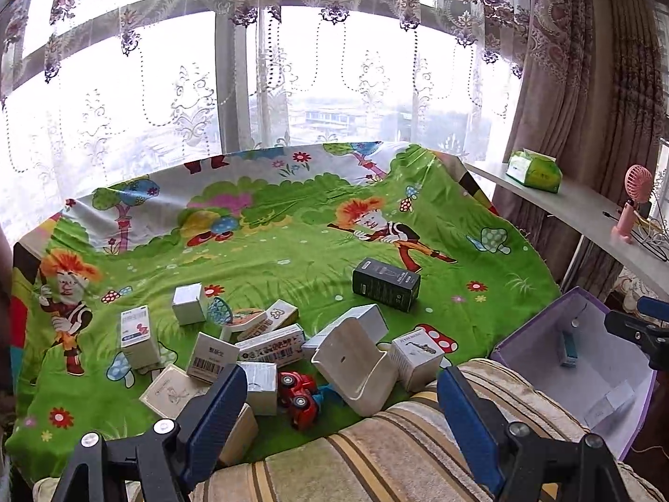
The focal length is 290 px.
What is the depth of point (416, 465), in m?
0.153
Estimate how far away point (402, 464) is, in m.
0.157
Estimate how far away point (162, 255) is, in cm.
47.7
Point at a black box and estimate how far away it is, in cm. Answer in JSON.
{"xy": [391, 285], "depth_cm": 36.4}
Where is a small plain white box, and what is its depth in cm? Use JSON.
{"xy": [189, 300], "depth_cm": 33.4}
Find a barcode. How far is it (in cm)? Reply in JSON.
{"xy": [202, 363], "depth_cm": 22.4}
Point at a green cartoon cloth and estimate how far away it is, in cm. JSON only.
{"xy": [268, 225], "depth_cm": 56.3}
